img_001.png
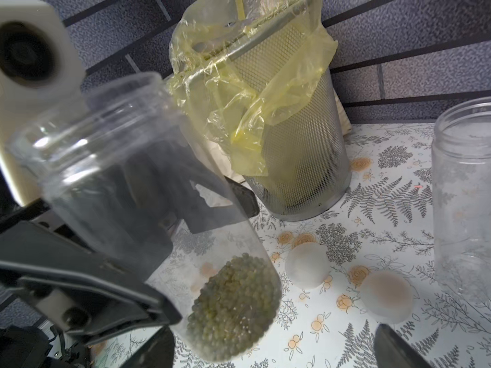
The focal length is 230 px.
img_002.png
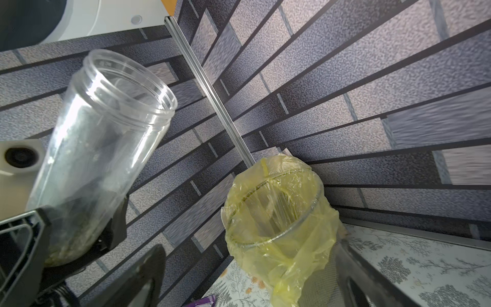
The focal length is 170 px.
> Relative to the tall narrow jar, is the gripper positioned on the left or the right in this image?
Right.
